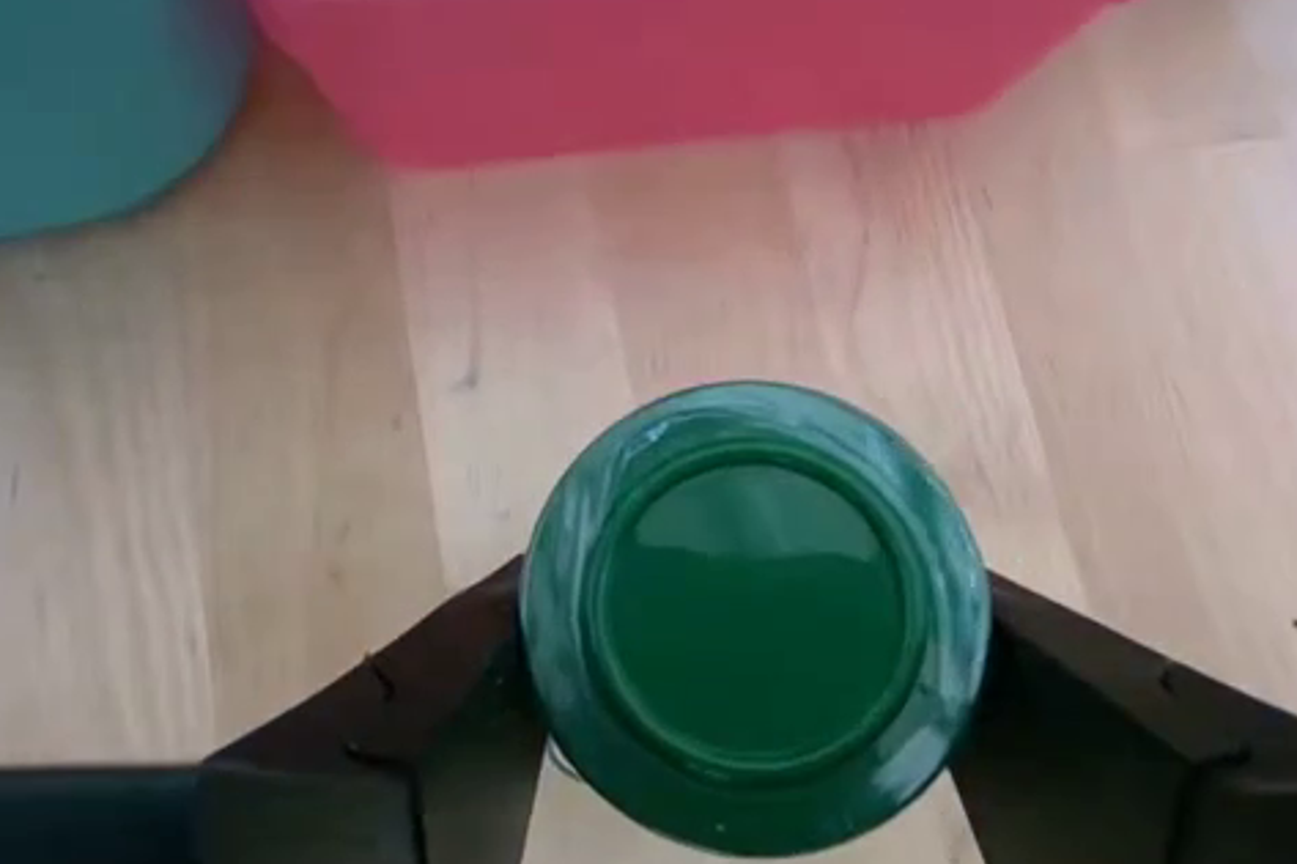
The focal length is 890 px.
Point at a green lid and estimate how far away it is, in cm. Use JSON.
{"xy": [755, 604], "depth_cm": 7.9}
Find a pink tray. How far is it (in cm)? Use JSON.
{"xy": [492, 48], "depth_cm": 15.7}
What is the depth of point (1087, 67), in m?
0.24
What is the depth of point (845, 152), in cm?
22.0
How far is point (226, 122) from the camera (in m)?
0.19
